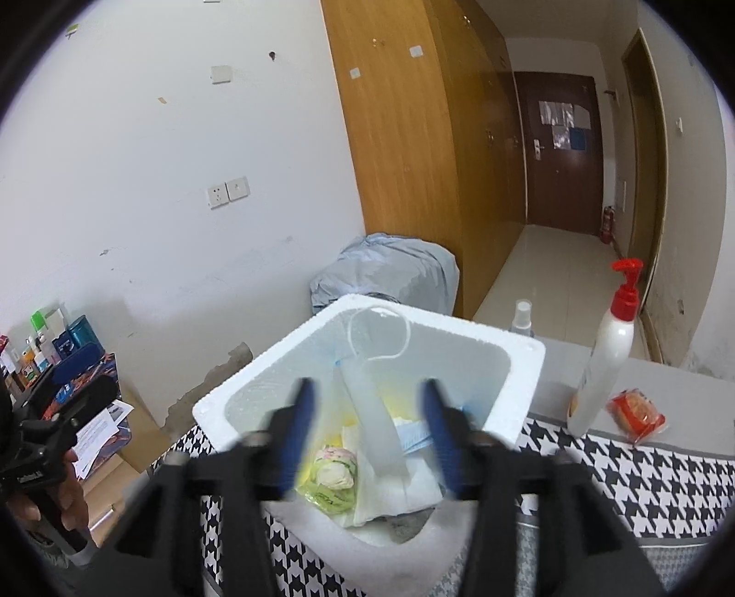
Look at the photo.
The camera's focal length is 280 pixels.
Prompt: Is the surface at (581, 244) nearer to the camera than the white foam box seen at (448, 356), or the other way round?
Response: white foam box seen at (448, 356)

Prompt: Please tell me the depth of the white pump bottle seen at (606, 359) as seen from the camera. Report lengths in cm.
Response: 18.3

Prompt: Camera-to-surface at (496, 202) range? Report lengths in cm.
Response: 174.9

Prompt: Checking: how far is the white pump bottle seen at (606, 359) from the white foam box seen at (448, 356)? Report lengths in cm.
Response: 15.6

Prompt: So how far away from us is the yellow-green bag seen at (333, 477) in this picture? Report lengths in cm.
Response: 20.6

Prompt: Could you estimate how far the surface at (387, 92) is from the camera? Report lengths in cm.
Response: 104.4

